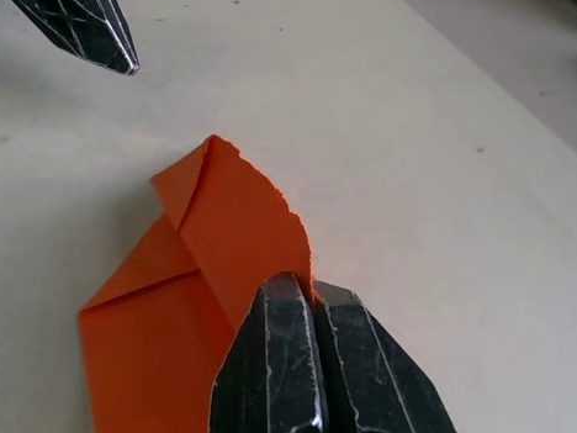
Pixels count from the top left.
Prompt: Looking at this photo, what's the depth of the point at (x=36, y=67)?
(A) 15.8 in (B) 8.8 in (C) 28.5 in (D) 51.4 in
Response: B

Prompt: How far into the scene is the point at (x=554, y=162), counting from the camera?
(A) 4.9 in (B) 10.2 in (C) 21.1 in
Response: B

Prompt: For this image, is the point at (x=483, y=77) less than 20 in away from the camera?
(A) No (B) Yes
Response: B

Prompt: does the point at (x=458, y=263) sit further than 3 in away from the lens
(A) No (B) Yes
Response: B

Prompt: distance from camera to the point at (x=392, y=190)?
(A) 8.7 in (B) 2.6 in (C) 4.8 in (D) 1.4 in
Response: A

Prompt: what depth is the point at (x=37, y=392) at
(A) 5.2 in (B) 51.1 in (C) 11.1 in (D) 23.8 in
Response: A

